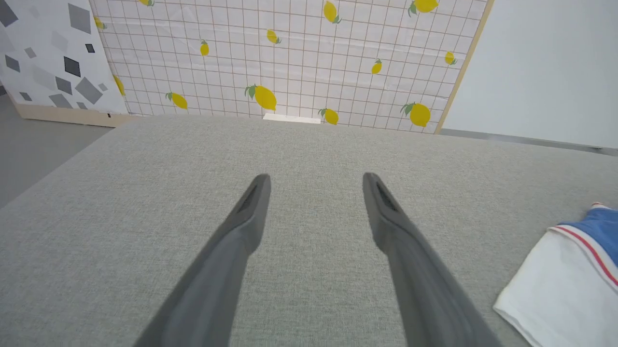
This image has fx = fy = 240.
Question: How far is the spot at (285, 83) from where the picture was taken? A rough figure will do. Answer in a sentence.
Answer: The spot at (285, 83) is at a depth of 84 centimeters.

Question: Camera distance of the spot at (474, 29)? A rough figure will do. Answer in a sentence.
Answer: The spot at (474, 29) appears at a camera distance of 71 centimeters.

Question: nearer the camera? the spot at (103, 297) or the spot at (262, 152)
Answer in a sentence.
Answer: Of the spot at (103, 297) and the spot at (262, 152), nearest the camera position is the spot at (103, 297).

